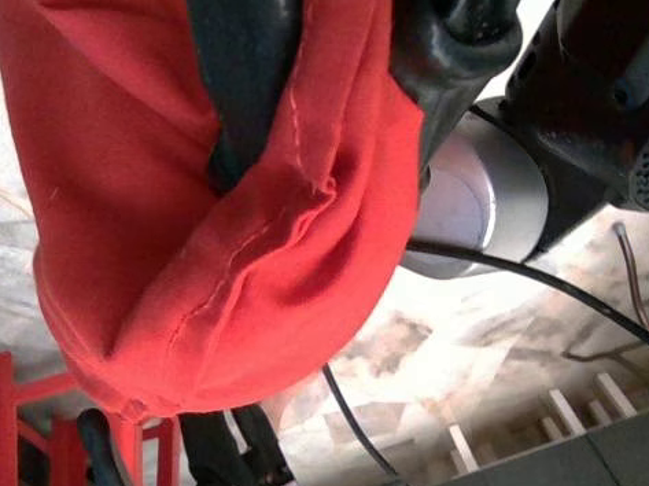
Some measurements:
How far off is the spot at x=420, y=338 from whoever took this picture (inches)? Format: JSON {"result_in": 60.9}
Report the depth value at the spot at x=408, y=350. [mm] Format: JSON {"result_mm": 1569}
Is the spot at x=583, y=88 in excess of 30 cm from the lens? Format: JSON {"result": false}
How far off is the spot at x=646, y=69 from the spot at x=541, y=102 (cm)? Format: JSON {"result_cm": 5.0}
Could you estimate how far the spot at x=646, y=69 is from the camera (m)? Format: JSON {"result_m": 0.193}
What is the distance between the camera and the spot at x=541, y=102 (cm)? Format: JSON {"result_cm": 24.0}
